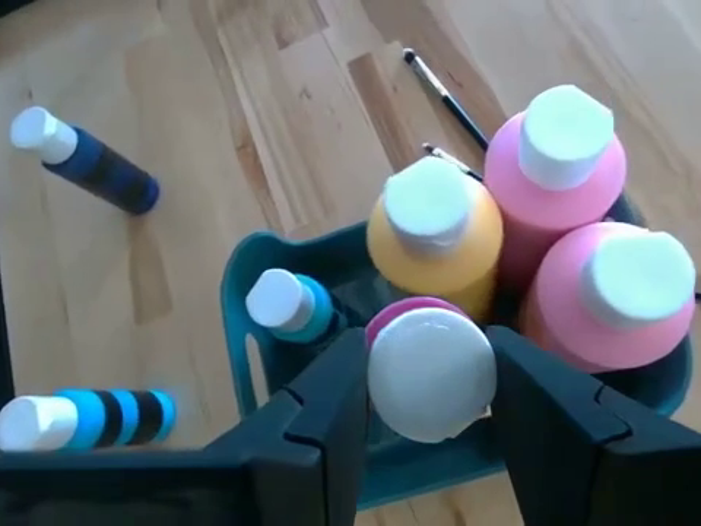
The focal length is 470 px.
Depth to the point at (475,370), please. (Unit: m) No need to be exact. 0.09
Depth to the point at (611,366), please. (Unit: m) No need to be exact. 0.15
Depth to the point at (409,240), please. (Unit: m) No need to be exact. 0.15
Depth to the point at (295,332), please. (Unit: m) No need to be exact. 0.23
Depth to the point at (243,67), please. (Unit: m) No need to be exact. 0.39
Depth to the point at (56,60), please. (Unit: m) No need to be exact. 0.44
